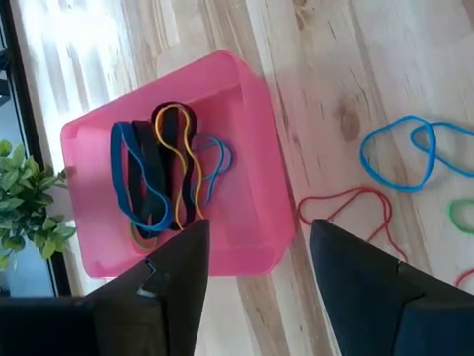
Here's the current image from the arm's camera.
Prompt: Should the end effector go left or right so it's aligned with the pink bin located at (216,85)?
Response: Easy: left.

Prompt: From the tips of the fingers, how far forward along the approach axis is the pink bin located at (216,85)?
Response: Looks like 24.4 cm.

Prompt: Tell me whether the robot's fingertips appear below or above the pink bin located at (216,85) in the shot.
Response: In the shot, the robot's fingertips are below the pink bin located at (216,85).

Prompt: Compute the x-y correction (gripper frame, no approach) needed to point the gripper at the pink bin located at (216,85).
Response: It's 3.2 cm to the left and 3.5 cm up.

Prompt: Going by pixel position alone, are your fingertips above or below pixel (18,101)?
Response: The fingertips appear below pixel (18,101) in the picture.

